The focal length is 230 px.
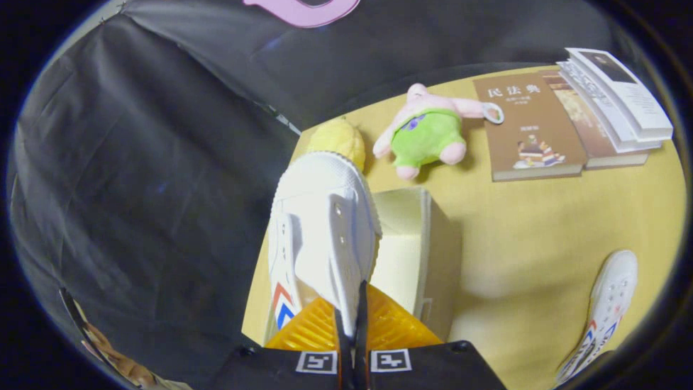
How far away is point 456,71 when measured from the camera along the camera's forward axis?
54.7cm

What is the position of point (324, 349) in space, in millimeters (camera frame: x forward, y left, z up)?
(76, 10, -73)

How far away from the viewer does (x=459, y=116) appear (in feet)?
1.12

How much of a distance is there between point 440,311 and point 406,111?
1.155 ft

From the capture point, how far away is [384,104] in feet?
2.02

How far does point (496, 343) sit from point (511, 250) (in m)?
0.16

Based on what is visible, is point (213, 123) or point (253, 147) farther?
point (253, 147)

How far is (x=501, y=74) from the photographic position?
401 mm

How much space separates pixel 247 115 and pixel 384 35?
61.3 cm

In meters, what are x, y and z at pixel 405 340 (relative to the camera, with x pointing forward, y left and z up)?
(0.080, -0.025, -0.072)

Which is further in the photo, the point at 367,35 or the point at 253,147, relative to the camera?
the point at 253,147

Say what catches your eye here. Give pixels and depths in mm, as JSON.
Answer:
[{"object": "table", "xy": [532, 232], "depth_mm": 253}, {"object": "open storage box", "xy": [422, 247], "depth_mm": 187}]

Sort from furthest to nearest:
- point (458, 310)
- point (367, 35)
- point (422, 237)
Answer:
1. point (367, 35)
2. point (458, 310)
3. point (422, 237)

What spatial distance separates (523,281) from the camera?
23.0 centimetres

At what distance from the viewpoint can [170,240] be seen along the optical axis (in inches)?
22.75

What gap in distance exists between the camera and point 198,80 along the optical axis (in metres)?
0.65

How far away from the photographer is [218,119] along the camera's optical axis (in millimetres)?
734

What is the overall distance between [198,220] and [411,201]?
712mm
